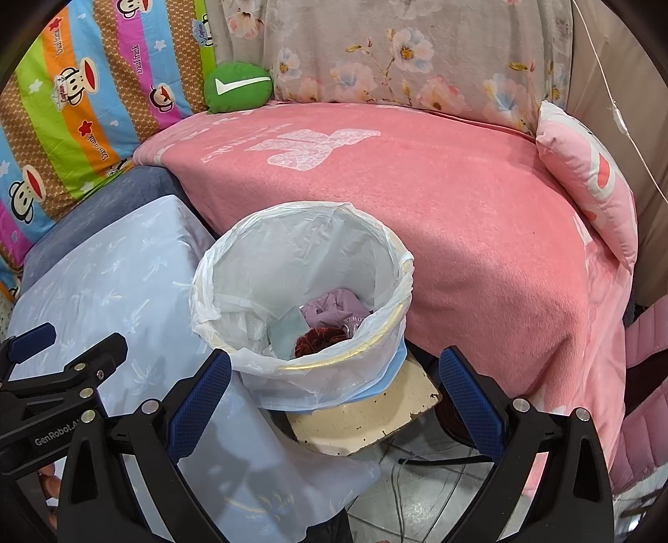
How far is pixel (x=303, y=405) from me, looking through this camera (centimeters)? 22.5
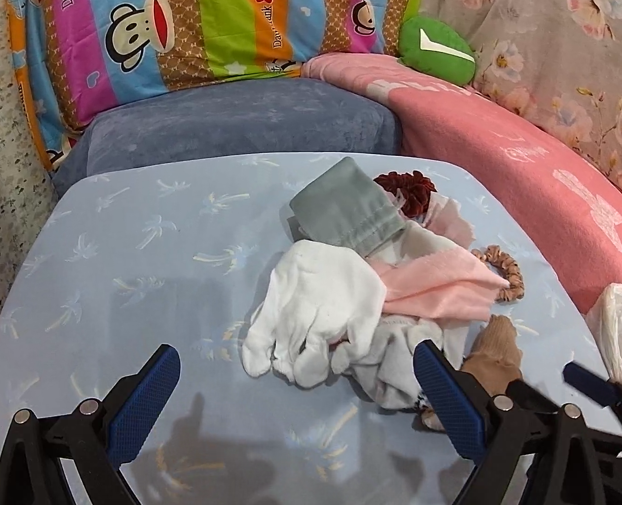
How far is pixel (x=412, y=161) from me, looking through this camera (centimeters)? 41.7
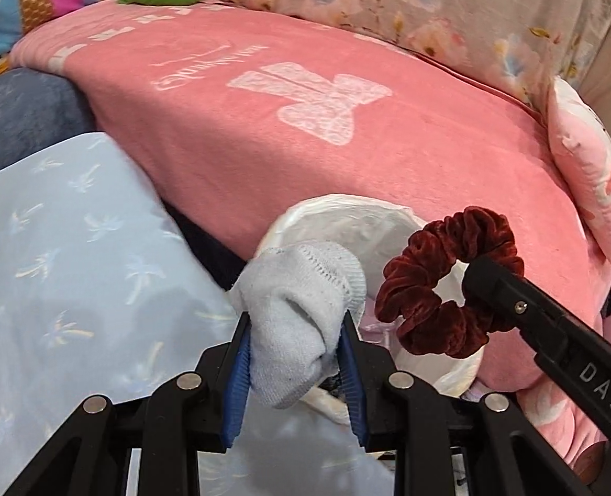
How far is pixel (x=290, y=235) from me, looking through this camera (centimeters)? 33.0
